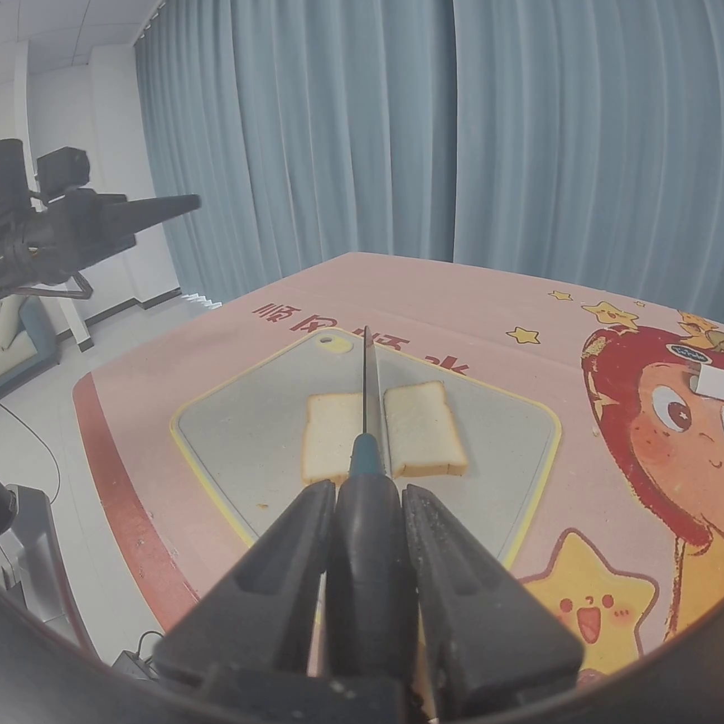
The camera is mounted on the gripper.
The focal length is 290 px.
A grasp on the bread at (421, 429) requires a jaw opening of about 4.5 cm.
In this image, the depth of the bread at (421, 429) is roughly 18.3 cm.
